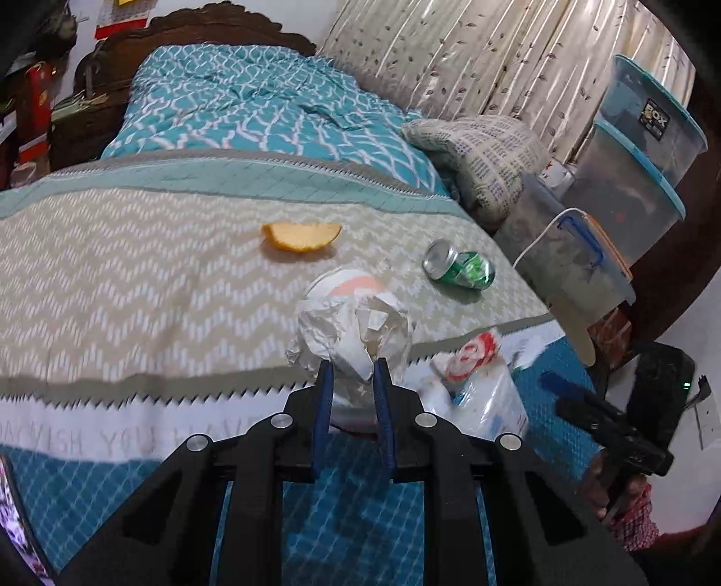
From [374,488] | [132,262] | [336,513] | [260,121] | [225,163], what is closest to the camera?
[336,513]

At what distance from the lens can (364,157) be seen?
2.067 feet

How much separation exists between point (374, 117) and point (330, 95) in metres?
0.483

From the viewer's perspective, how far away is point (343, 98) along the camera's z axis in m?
1.270

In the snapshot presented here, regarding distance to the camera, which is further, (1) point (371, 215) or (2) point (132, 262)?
(1) point (371, 215)

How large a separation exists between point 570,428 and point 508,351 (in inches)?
6.99

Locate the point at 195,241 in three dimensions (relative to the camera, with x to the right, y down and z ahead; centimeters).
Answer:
(-17.9, -6.8, 27.2)

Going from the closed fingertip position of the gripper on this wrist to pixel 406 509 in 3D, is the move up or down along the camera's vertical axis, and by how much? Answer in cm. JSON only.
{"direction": "down", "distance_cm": 12.8}

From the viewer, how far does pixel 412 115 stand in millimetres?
1190

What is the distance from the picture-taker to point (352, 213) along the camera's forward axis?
0.438 metres

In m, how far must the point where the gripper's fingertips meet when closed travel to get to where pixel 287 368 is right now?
0.108

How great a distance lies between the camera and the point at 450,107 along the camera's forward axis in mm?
1225

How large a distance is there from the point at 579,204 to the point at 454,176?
40.9 centimetres

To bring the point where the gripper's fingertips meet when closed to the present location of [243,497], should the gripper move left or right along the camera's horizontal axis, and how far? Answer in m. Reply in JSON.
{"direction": "left", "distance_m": 0.024}

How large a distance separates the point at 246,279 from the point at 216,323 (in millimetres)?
64

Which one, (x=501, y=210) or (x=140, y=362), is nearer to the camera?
(x=140, y=362)

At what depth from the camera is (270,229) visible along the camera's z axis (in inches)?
11.85

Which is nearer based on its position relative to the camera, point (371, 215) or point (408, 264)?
point (408, 264)

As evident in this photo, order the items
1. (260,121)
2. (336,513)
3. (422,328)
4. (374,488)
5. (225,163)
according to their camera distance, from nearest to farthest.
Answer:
(336,513) < (374,488) < (422,328) < (225,163) < (260,121)

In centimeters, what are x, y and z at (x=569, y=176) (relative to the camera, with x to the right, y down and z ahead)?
(57.4, -33.3, 51.1)

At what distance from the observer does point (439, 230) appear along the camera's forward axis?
516 millimetres

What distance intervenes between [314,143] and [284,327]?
57.7cm

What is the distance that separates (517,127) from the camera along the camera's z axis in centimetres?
78.5

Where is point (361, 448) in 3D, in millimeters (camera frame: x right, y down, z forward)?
(6, 115, 195)

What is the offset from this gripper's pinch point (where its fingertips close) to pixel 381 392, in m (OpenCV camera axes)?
(0.010, -0.001, -0.032)

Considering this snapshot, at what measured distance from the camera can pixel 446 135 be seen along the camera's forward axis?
2.245 feet

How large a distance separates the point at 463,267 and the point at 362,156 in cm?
44.4
